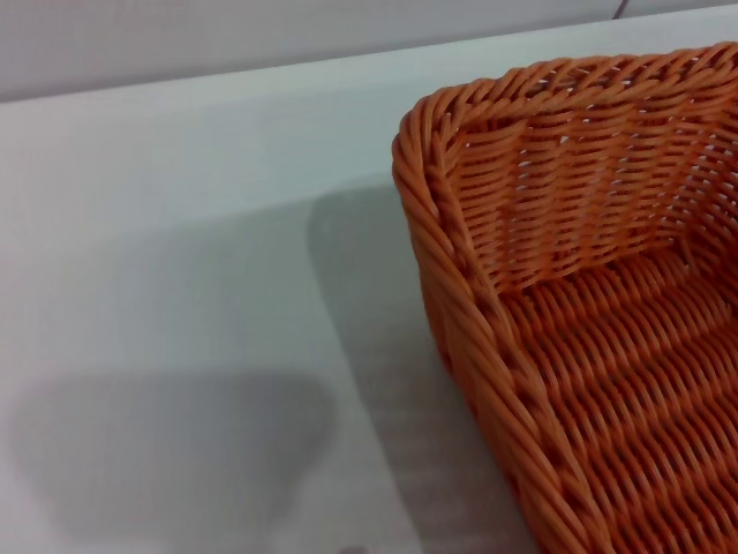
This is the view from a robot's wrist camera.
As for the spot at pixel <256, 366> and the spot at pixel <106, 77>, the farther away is the spot at pixel <106, 77>.
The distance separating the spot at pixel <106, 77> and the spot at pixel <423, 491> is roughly thirty centimetres.
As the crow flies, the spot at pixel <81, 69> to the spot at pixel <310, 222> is sixteen centimetres.
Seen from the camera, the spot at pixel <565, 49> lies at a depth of fifty-seven centimetres.
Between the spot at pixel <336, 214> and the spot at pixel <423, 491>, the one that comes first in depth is the spot at pixel <423, 491>.
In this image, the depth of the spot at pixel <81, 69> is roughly forty-one centimetres.
